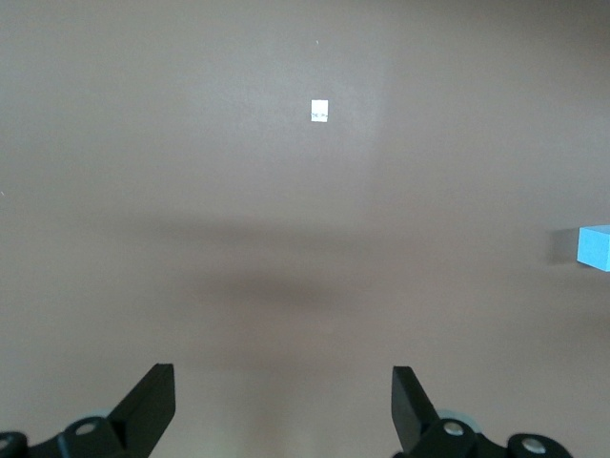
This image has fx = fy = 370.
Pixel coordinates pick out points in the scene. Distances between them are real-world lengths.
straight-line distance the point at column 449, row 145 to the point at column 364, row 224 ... 0.177 metres.
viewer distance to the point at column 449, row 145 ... 0.564 metres.
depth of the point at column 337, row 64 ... 0.527 metres.
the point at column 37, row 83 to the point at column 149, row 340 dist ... 0.410 metres.
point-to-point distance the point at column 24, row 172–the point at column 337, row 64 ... 0.479 metres.
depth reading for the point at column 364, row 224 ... 0.583 metres.
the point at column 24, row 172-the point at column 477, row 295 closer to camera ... The point at column 24, row 172.
